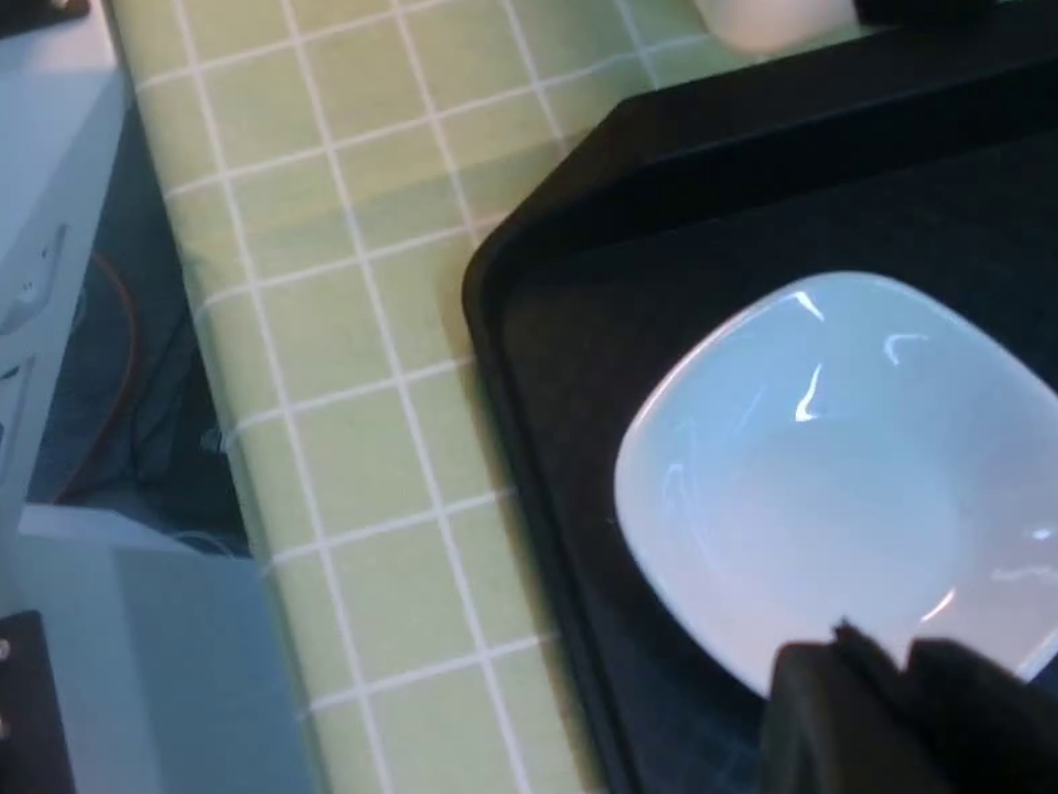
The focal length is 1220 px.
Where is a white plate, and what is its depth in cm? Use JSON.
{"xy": [866, 481], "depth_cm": 37.4}
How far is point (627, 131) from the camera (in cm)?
40.0
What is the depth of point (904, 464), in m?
0.373
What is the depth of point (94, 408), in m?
1.207
